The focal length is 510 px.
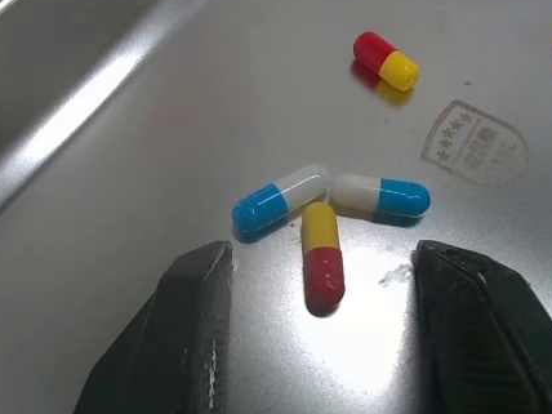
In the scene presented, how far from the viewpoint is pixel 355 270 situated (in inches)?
4.12

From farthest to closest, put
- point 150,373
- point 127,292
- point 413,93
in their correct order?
point 413,93 > point 127,292 > point 150,373

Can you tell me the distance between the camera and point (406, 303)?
3.98 inches

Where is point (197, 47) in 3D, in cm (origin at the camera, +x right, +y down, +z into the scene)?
(-2.0, -4.1, 13.2)

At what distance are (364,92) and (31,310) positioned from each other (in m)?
0.09

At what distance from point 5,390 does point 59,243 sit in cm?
3.0

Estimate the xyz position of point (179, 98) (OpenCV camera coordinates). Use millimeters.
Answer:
(-23, -27, 125)

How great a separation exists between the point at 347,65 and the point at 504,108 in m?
0.04

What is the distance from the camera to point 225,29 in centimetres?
13.4

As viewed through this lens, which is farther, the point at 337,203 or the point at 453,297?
the point at 337,203

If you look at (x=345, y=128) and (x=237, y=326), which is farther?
(x=345, y=128)

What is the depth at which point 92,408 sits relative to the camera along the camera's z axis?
0.06m

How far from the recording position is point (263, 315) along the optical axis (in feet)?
0.33

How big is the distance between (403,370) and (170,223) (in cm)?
5.6

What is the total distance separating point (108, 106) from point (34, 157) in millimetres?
21

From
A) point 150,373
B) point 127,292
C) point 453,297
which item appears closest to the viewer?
point 150,373

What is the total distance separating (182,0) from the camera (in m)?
0.14

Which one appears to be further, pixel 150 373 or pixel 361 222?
pixel 361 222

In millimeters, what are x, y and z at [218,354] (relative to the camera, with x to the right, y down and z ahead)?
(-9, 24, 85)

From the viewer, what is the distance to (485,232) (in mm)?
107

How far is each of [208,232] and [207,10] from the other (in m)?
0.06

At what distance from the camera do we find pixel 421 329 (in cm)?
9.8

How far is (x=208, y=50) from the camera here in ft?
0.43
